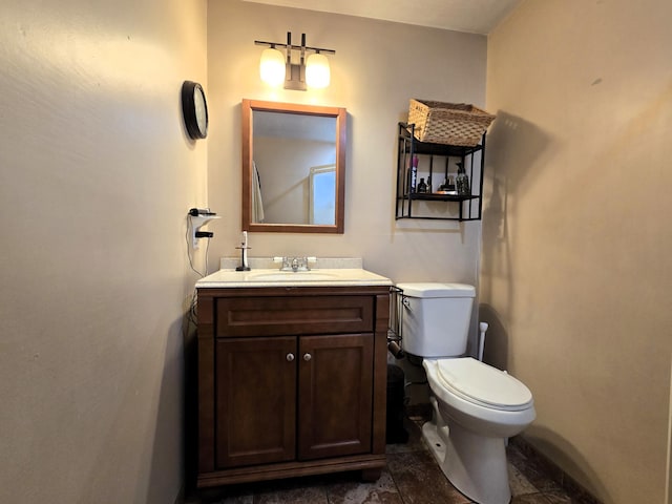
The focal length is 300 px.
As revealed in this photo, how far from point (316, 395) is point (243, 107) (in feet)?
4.99

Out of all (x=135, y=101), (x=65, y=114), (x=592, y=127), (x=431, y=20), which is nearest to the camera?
(x=65, y=114)

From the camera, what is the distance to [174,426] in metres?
1.16

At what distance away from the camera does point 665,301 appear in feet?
3.28

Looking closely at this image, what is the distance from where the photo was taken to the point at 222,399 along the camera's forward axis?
1191 millimetres

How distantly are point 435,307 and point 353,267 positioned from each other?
52 cm

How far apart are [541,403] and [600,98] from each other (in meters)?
1.41

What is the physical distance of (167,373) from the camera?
3.56ft

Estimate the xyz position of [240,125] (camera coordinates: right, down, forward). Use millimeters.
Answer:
(-532, -709, 1652)

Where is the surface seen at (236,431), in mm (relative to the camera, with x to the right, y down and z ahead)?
(-408, 735, 1212)

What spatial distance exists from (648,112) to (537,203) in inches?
20.8

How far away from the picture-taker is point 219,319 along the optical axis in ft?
3.90

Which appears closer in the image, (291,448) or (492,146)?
(291,448)

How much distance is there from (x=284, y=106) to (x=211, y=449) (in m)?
1.70

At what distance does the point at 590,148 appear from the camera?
124cm

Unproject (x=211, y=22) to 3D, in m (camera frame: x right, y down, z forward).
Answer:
(-0.67, -1.24, 1.60)

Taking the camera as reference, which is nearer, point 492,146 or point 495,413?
point 495,413

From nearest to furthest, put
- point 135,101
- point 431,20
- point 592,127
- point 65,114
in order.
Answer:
point 65,114 → point 135,101 → point 592,127 → point 431,20

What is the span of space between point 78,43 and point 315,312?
1.04 metres

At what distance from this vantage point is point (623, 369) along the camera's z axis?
1118 mm

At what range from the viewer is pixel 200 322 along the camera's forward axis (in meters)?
1.17

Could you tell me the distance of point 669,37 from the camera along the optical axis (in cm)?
100
